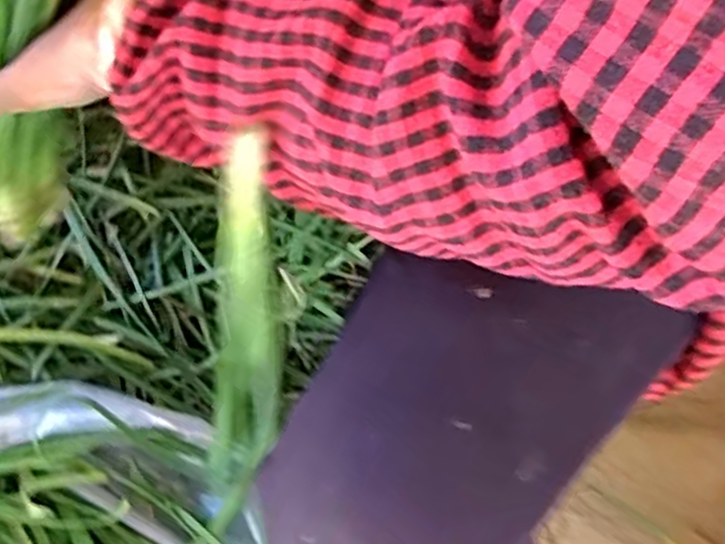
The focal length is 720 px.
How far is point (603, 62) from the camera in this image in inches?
6.39

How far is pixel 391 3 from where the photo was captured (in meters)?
0.272

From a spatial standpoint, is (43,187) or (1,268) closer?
(43,187)

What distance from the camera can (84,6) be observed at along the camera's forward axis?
362mm

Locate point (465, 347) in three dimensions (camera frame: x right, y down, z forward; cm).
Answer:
(4.0, 2.9, 27.8)

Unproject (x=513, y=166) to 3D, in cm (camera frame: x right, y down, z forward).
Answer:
(4.4, -3.1, 21.4)

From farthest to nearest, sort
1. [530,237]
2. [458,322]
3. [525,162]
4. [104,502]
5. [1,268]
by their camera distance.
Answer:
[1,268] → [104,502] → [458,322] → [530,237] → [525,162]

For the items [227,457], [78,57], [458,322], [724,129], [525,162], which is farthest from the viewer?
[227,457]

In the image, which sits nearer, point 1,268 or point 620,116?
point 620,116

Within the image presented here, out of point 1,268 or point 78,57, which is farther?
point 1,268

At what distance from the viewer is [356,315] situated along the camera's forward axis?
33.4cm

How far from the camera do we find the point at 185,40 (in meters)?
0.309

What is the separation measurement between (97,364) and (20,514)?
145mm

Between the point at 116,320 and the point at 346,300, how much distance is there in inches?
8.20

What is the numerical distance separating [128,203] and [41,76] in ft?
0.984

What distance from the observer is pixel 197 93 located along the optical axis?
0.319m

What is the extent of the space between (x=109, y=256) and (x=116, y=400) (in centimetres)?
16.9

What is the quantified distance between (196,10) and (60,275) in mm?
390

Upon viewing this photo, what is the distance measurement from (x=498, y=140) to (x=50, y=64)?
0.252m

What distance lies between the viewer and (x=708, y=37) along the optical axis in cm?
14.9

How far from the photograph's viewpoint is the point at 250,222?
1.074 ft

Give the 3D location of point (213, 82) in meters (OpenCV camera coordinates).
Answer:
(-0.066, -0.083, 0.318)

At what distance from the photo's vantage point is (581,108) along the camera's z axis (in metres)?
0.167
